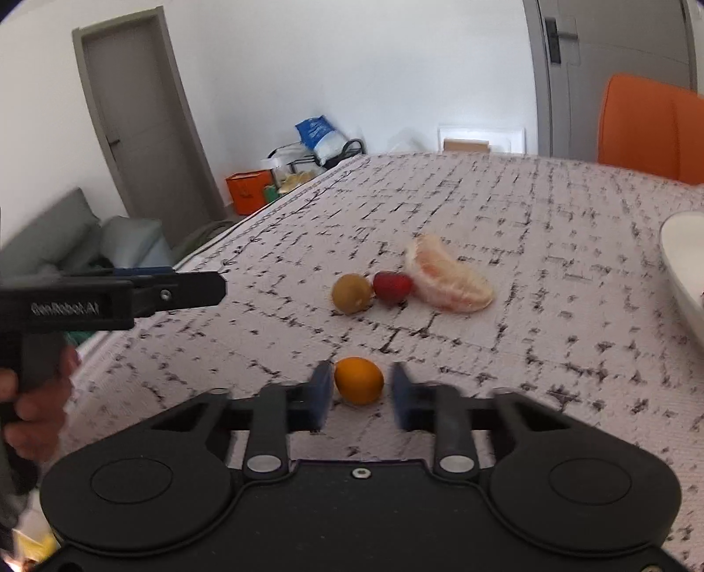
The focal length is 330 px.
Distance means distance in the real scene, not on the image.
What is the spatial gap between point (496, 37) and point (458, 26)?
0.19 metres

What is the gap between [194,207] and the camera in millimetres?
2464

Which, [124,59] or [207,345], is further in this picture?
[124,59]

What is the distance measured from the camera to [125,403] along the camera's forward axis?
18.4 cm

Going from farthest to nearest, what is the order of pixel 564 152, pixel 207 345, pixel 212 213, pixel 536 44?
pixel 212 213 → pixel 564 152 → pixel 536 44 → pixel 207 345

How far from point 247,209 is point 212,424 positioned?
2.67m

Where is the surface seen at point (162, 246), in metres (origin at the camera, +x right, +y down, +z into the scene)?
(-0.968, -0.217, 1.378)

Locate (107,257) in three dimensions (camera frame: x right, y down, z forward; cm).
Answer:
(-140.4, -18.6, 141.0)

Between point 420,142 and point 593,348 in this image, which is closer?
point 593,348

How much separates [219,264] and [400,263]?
0.19m

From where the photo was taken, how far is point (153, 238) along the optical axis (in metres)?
1.33

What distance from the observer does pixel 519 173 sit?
361 millimetres

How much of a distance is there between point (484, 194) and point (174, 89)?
8.695 feet

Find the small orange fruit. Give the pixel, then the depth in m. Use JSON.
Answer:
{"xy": [359, 381], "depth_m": 0.132}

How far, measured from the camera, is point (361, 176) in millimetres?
450

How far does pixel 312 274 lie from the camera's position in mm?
270

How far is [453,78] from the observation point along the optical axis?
53.71 inches

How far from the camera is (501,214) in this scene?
0.28 meters
